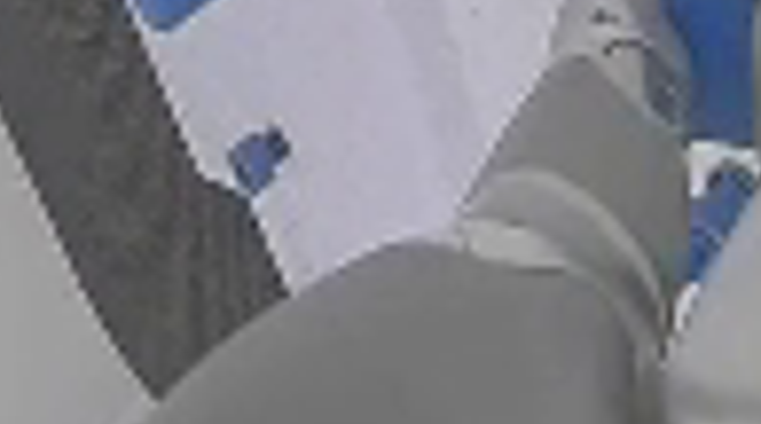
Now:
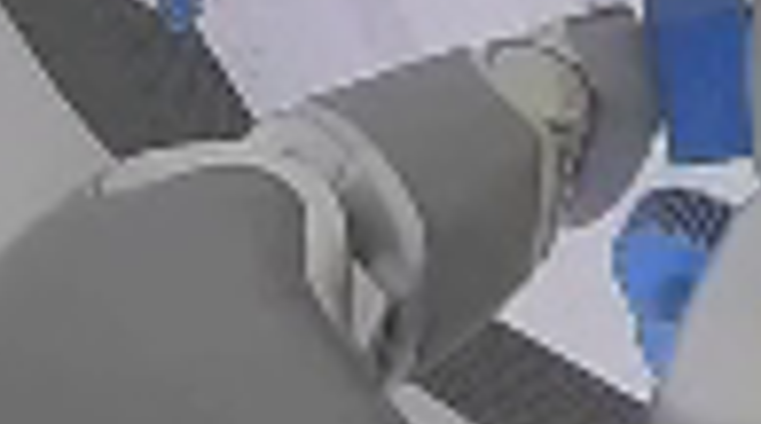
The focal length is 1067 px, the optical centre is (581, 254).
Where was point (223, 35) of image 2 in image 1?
[286, 204]
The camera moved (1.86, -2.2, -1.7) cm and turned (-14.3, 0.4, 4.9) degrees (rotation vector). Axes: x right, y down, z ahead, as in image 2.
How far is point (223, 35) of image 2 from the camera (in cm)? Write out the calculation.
In image 1: (286, 204)
Lens distortion: too large to triangulate
Depth ≈ 30.0 cm
